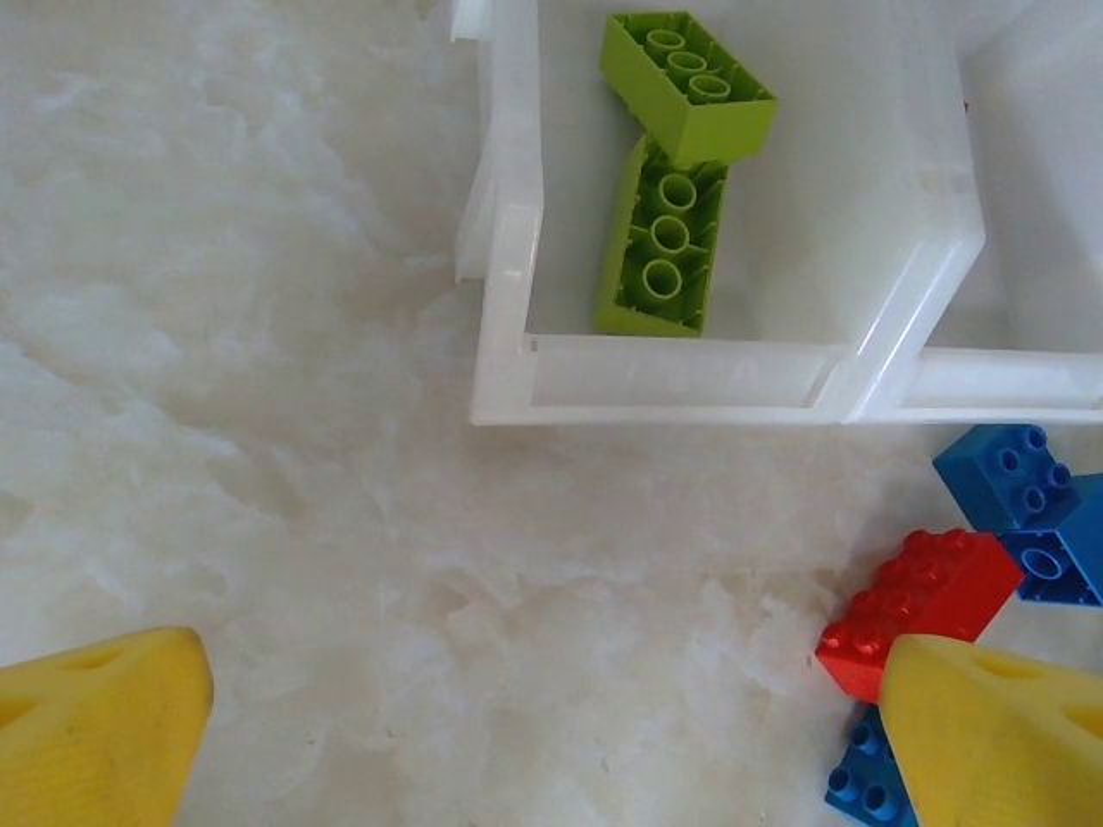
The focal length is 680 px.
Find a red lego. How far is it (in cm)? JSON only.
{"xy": [922, 603], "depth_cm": 21.3}
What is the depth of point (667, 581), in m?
0.223
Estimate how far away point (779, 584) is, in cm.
23.3
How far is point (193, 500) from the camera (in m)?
0.192
